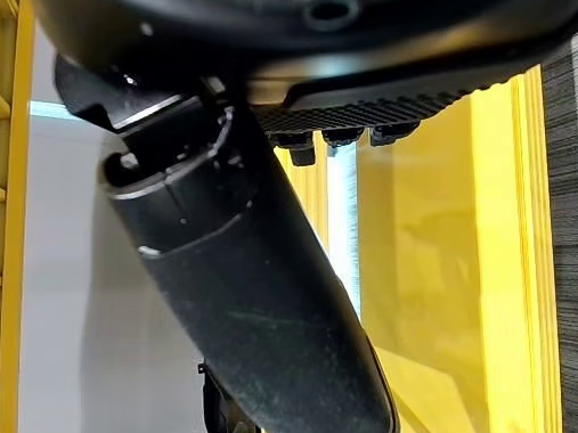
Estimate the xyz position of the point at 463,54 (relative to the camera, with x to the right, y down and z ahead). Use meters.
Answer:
(0.034, -0.032, 0.067)

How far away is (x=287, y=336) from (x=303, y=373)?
0.012 metres

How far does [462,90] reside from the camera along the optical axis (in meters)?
0.081

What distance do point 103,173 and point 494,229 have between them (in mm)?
626

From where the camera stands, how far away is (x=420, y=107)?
0.295ft

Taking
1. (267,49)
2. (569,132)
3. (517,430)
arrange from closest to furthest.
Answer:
(267,49), (517,430), (569,132)

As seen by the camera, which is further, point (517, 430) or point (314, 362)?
point (517, 430)

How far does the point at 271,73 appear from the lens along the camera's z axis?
2.59 inches

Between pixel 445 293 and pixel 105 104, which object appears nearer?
pixel 105 104

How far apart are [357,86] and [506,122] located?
1.943 ft

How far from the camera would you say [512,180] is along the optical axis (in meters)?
0.538

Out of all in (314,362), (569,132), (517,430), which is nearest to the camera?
(314,362)

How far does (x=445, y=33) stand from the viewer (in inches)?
2.46

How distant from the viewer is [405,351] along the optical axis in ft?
2.519

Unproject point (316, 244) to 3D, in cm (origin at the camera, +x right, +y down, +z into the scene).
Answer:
(0.6, 0.6, 8.0)

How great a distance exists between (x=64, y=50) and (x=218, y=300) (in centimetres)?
5.3

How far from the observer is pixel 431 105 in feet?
0.290

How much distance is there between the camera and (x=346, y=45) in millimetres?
63

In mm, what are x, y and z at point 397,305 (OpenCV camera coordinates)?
(251, 207, 793)

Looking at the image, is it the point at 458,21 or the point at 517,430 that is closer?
the point at 458,21

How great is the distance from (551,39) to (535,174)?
56.5 centimetres

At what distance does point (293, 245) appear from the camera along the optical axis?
74 millimetres

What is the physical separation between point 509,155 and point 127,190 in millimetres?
618
